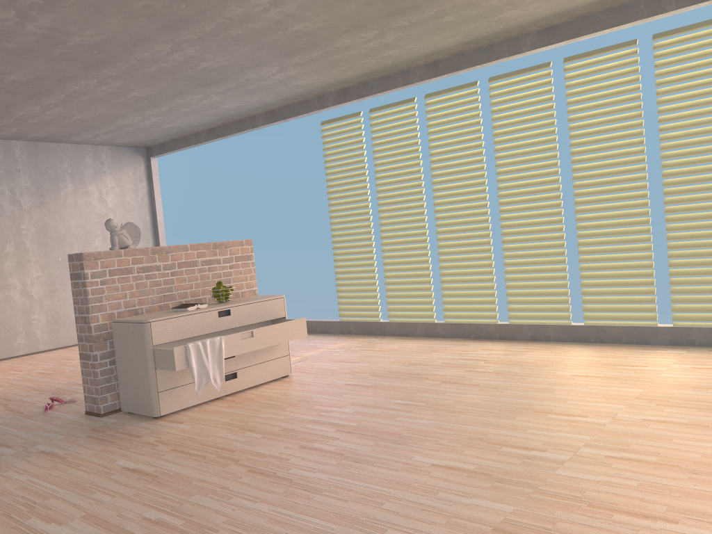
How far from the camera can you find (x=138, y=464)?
2.96 metres

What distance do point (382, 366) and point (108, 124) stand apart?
4.21 meters

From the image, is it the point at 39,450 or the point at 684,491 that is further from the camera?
the point at 39,450

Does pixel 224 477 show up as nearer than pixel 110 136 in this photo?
Yes

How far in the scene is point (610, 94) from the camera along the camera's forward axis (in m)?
4.57

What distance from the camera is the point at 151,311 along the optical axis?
4.25 meters

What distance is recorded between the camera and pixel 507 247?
5.21 m

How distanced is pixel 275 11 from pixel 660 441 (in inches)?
128

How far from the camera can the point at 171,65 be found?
4.85m

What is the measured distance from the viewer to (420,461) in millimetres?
2662

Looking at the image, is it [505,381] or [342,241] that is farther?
[342,241]

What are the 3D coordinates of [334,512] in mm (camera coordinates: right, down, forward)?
(-77, 892, 2244)

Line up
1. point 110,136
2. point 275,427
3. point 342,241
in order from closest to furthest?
point 275,427 → point 342,241 → point 110,136

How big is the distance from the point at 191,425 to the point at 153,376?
16.6 inches

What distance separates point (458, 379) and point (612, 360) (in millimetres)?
1074

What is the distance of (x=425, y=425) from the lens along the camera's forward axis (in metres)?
3.15

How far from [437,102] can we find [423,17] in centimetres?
125

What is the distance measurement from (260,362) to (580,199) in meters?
2.74

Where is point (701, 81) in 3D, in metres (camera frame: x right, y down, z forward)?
(2.36, -1.26, 4.21)

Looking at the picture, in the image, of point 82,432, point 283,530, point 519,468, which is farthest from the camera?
point 82,432

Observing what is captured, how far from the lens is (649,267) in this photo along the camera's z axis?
14.8 feet

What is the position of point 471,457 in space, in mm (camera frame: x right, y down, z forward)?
(498, 818, 2652)

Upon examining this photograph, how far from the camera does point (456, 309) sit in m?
5.58
